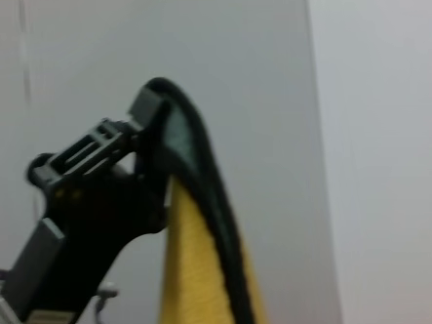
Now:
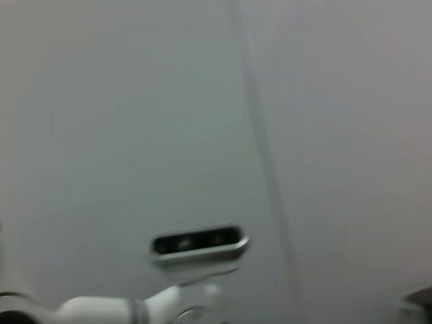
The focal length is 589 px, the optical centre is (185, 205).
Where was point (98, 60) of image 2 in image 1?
out of view
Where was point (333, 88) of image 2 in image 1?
hidden
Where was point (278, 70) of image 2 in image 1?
[40, 119]
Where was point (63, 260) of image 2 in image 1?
out of view
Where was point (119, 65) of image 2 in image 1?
out of view
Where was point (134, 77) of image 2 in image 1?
out of view
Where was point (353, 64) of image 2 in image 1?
hidden
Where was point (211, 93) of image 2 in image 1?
out of view
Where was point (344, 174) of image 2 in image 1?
hidden
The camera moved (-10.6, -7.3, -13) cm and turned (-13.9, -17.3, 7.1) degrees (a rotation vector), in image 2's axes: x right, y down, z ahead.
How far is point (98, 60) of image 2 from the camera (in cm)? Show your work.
In image 1: out of view, so can't triangulate
Depth: about 75.4 cm
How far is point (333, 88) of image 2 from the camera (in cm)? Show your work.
In image 1: hidden, so can't triangulate
Depth: about 78.9 cm
